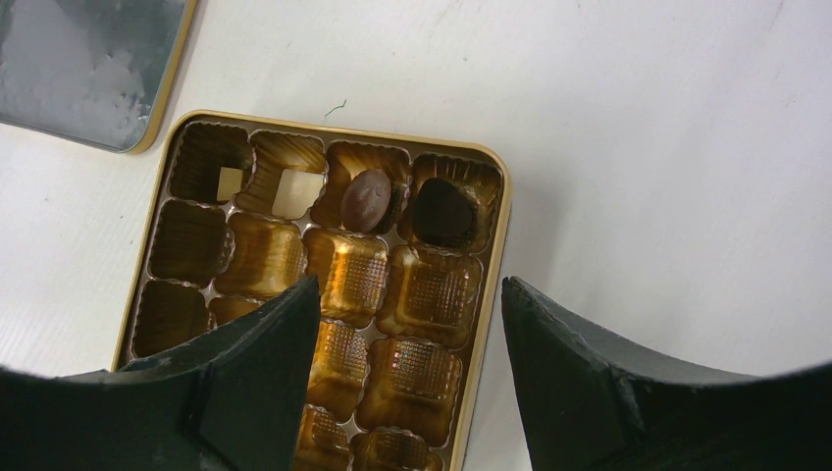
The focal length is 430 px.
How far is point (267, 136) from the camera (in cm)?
21.6
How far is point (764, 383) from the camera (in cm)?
4.2
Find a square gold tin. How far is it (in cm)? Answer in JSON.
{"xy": [408, 288], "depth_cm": 23.5}
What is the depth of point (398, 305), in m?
0.232
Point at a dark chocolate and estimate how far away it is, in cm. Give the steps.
Location: (365, 201)
Edge pixels: (356, 231), (376, 170)
Size in the image = sqrt((376 - 356)^2 + (231 - 170)^2) = 64 px
Physical size ≈ 3.4 cm
Distance from the camera = focal length * physical size / size in the image = 430 * 3.4 / 64 = 22.8 cm
